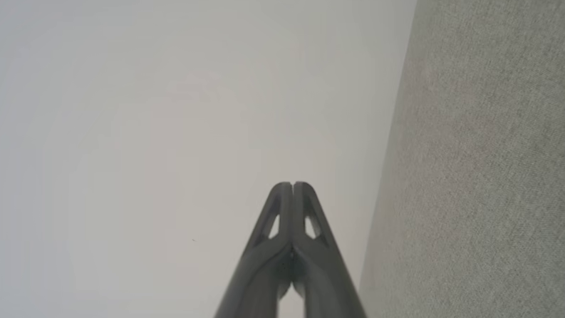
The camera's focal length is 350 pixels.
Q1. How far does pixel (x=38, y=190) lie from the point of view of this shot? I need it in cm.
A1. 53.7 centimeters.

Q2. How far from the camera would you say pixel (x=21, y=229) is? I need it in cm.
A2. I'd say 56.3 centimeters.

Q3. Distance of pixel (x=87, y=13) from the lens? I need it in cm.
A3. It's about 44.8 centimeters away.

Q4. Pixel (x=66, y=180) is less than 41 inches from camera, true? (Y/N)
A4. Y

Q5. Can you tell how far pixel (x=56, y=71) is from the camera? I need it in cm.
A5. 46.9 centimeters or so.

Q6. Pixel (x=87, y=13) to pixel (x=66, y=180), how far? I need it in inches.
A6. That's roughly 9.7 inches.

